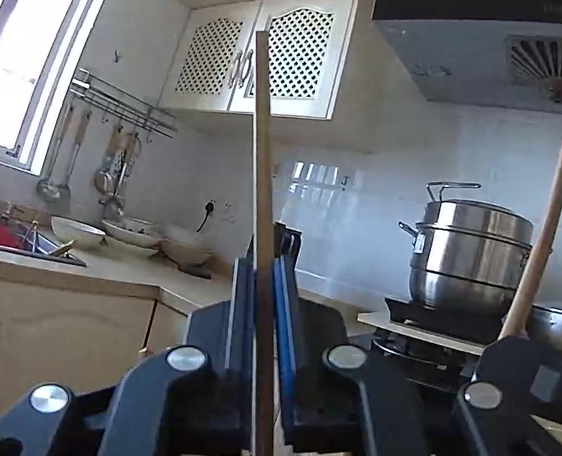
[request] Pixel (314, 81) is less than 3 m from camera, true? Reply YES or NO.
[reply] YES
[request] does pixel (342, 255) sit further than 1 m away from the lens
Reply YES or NO.
[reply] YES
[request] which is deeper pixel (44, 16) or pixel (544, 36)
Reply in plain English.
[reply] From the camera's viewpoint, the farther of pixel (44, 16) and pixel (544, 36) is pixel (44, 16).
[request] For this image, determine the depth of pixel (167, 221). Reply in plain English.
[reply] The camera sees pixel (167, 221) at a depth of 1.79 m.
